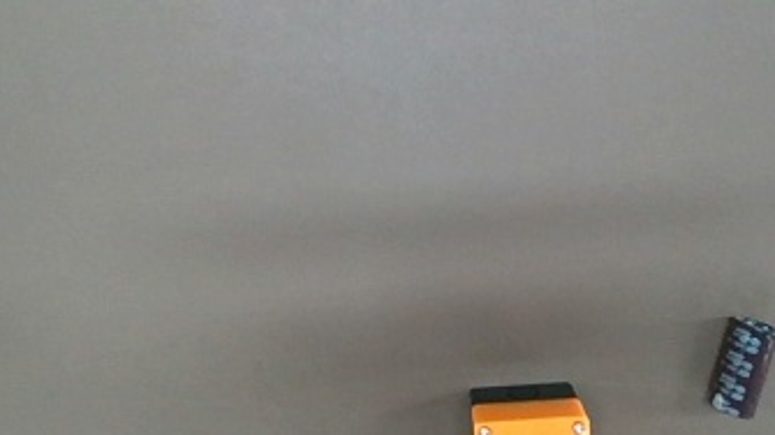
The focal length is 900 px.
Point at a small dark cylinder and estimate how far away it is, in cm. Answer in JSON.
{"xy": [748, 366], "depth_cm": 58.3}
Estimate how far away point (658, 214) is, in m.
0.60
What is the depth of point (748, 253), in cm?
60.1
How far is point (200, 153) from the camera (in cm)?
61.2
